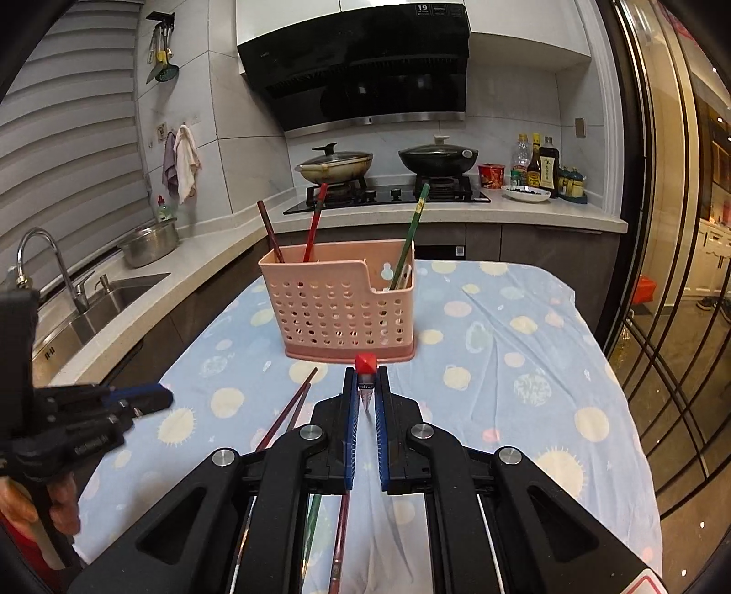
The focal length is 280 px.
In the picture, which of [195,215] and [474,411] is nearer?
[474,411]

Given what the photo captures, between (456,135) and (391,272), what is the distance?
1182 millimetres

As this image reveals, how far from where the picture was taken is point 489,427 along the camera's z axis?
0.864ft

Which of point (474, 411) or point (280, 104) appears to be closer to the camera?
point (474, 411)

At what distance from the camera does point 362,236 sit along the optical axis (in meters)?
0.915

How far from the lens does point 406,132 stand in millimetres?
1189

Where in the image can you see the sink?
(92, 306)

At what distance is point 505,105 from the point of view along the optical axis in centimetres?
100.8

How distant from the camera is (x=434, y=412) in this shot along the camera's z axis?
29.4 centimetres

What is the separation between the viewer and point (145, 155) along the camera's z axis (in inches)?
32.96

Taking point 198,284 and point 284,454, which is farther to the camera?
point 198,284

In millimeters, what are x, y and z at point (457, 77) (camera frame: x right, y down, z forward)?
(381, -976, 866)

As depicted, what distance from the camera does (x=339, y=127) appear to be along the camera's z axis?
118.4 centimetres

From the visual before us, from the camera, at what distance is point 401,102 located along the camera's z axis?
3.410 feet

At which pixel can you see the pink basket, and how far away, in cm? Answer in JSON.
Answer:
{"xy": [341, 304], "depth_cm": 33.5}

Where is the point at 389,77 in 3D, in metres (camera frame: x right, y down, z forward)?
(0.093, -0.997, 0.928)

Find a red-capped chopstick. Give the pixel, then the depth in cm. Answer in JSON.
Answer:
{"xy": [366, 382], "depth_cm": 11.9}

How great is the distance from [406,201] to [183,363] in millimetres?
826

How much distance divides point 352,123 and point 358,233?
0.693 metres

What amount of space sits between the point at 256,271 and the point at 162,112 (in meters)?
0.859
